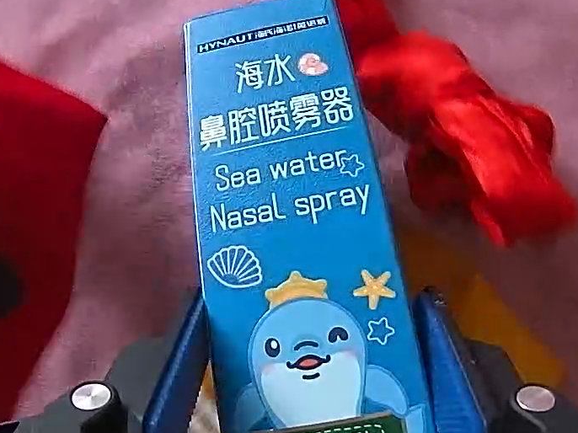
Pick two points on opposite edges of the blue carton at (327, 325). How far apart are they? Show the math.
True size ≈ 4.3 cm
Edges: (213, 348), (409, 310)
Size in pixels = √((409 − 213)² + (348 − 310)²) = 200 px
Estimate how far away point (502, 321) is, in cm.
16.7
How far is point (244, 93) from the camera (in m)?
0.136
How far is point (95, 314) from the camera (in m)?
0.202
